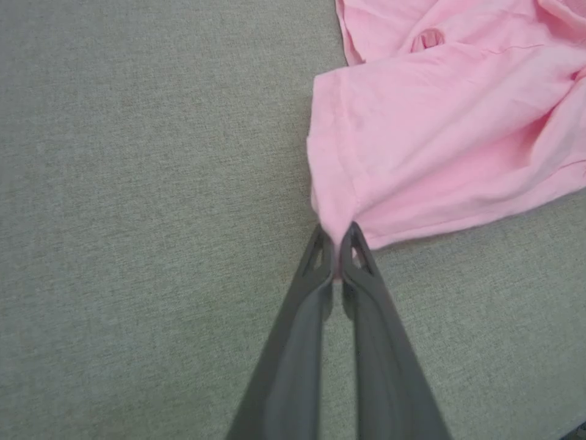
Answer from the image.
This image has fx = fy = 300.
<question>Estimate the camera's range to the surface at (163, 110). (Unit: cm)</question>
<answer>18.2 centimetres.</answer>
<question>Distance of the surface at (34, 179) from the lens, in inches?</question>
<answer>6.5 inches.</answer>
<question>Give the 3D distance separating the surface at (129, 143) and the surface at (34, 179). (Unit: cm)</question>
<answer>5.0 centimetres.</answer>
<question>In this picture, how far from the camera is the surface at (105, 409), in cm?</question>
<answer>14.0 centimetres.</answer>
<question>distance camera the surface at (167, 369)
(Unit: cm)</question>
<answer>14.5 centimetres.</answer>
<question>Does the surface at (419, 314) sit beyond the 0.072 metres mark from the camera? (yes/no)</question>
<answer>Yes.</answer>
